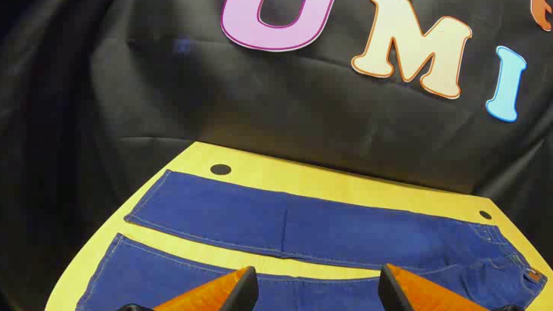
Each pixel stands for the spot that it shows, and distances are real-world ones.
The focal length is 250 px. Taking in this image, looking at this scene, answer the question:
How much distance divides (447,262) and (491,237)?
206 mm

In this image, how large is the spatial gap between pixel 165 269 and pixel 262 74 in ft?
1.559

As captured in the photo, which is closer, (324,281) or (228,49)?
(324,281)

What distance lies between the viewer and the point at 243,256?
1.081ft

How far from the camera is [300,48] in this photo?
1.594ft

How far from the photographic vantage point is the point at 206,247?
335 mm

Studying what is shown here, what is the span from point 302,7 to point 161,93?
0.426 m

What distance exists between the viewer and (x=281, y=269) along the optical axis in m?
0.309

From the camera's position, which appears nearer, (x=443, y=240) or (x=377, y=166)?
(x=443, y=240)

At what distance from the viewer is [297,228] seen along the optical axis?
394mm

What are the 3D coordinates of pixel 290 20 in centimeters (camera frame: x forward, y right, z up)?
(45.6, 1.6, 33.6)

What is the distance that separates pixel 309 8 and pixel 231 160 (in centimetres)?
44.6

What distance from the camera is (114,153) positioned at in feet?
2.176

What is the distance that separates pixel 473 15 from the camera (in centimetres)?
35.5

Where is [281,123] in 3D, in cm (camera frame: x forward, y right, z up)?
(58.5, 0.9, 8.8)

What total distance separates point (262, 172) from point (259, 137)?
0.359 ft

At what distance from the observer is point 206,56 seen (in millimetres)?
528

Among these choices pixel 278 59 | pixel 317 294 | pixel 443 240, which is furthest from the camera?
pixel 278 59

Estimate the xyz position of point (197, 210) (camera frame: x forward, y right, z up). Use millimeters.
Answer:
(411, -147, -109)

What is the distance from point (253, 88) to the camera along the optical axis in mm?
552

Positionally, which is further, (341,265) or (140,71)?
(140,71)

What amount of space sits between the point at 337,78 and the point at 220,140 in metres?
0.344

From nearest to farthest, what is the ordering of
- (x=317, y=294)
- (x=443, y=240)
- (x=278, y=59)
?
(x=317, y=294), (x=443, y=240), (x=278, y=59)
